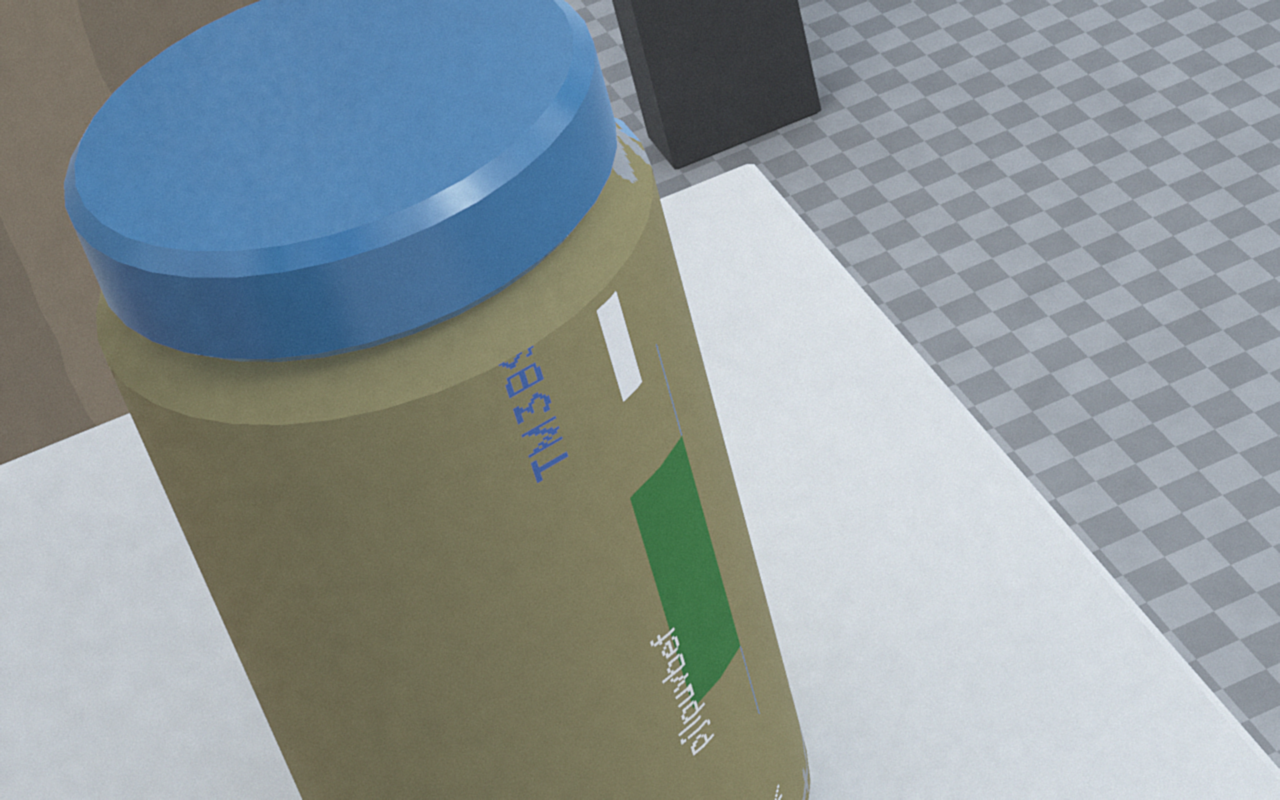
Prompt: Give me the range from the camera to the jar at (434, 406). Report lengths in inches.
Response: 10.8 in.

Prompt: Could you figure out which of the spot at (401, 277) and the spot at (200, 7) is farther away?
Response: The spot at (200, 7).

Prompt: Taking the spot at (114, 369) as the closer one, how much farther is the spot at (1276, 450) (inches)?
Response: 58.3 in.

